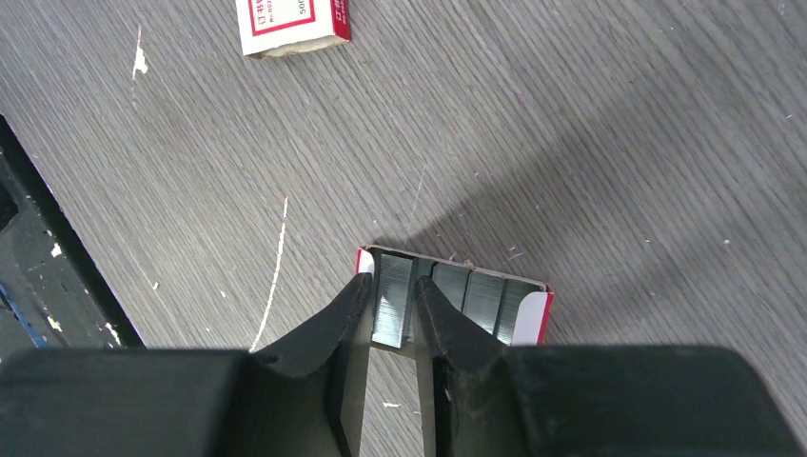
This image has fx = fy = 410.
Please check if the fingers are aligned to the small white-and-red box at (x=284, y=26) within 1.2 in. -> No.
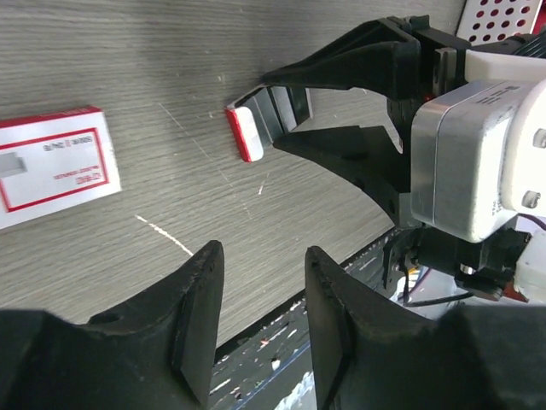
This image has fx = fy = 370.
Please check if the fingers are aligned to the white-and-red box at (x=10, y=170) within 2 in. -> No.
